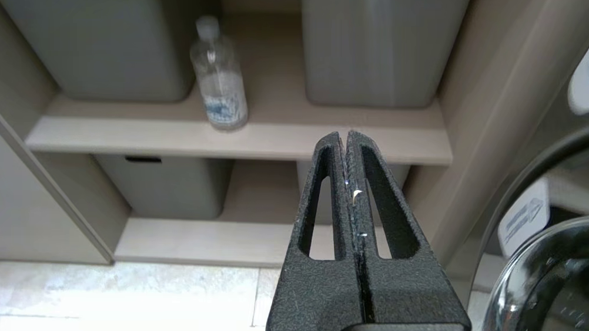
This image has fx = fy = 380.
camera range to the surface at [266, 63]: 80cm
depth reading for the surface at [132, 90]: 70cm
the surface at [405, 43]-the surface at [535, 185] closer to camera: The surface at [535, 185]
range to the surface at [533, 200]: 39cm
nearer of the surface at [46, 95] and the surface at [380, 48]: The surface at [380, 48]
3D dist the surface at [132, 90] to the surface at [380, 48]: 44cm
